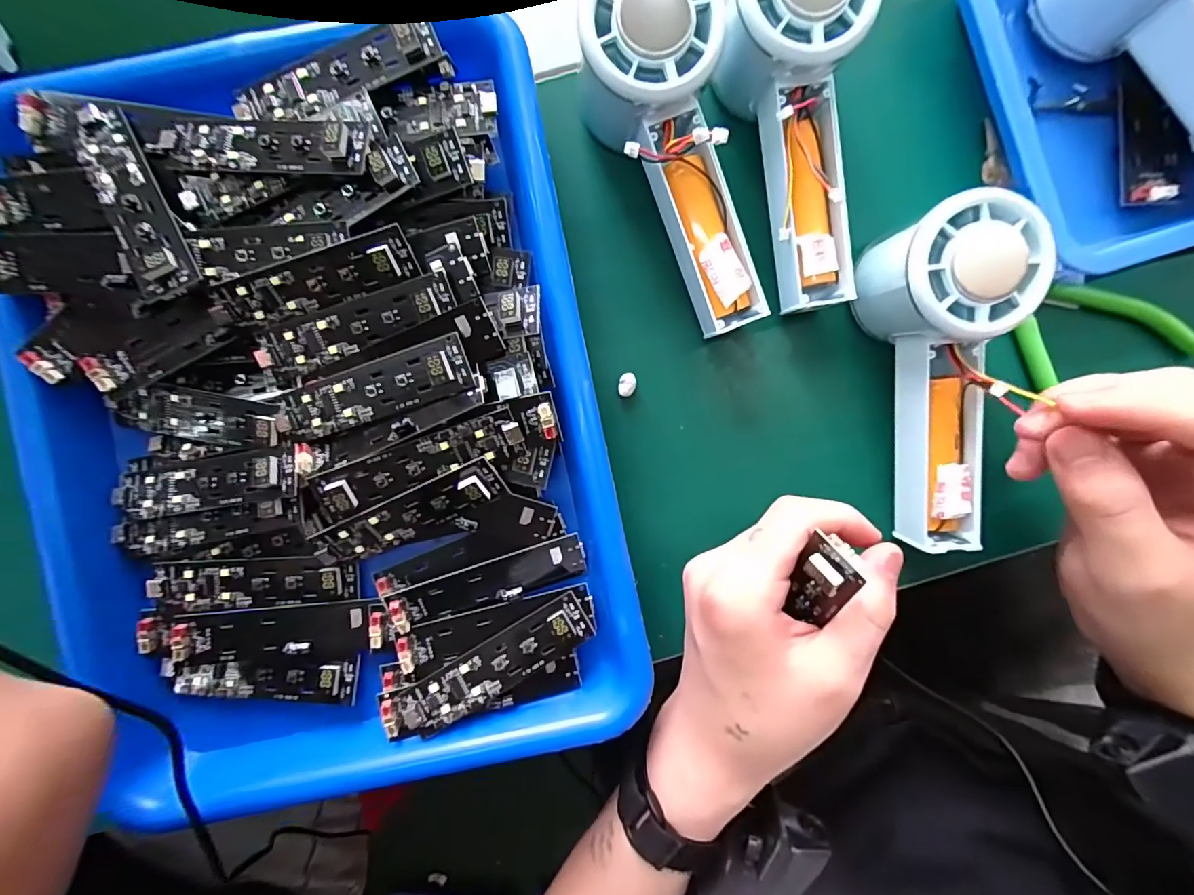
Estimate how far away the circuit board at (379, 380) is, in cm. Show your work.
Edges: (285, 421), (466, 357)
True size: about 8.3 cm
Size in the image = sqrt((466 - 285)^2 + (421 - 357)^2) = 192 px
Focal length: about 520 px
Distance = focal length * true size / size in the image = 520 * 8.3 / 192 = 22.5 cm
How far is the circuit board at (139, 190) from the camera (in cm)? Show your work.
Edges: (88, 102), (177, 295)
True size: about 9.0 cm
Size in the image = sqrt((177 - 88)^2 + (295 - 102)^2) = 213 px
Distance = focal length * true size / size in the image = 520 * 9.0 / 213 = 22.0 cm
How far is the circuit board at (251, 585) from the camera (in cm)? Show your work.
Edges: (144, 590), (358, 578)
True size: about 10.1 cm
Size in the image = sqrt((358 - 144)^2 + (590 - 578)^2) = 214 px
Distance = focal length * true size / size in the image = 520 * 10.1 / 214 = 24.5 cm
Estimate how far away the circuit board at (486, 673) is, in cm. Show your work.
Edges: (381, 720), (594, 617)
True size: about 11.0 cm
Size in the image = sqrt((594 - 381)^2 + (720 - 617)^2) = 237 px
Distance = focal length * true size / size in the image = 520 * 11.0 / 237 = 24.1 cm
